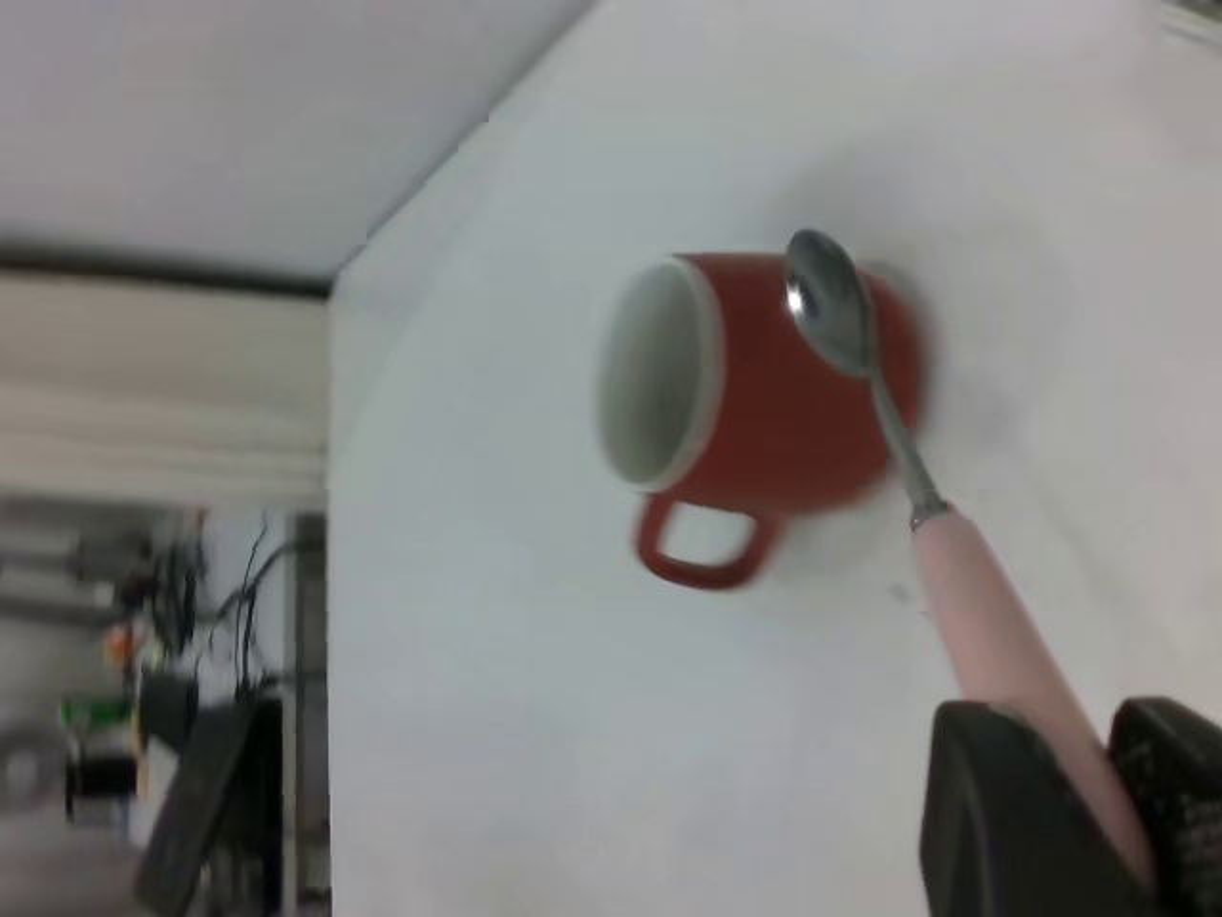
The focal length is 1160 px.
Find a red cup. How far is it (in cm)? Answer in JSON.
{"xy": [722, 415], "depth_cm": 34.6}
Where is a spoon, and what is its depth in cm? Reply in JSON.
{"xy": [1003, 663], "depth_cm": 13.4}
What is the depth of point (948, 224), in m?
0.387
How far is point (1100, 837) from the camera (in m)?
0.096
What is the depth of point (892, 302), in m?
0.389
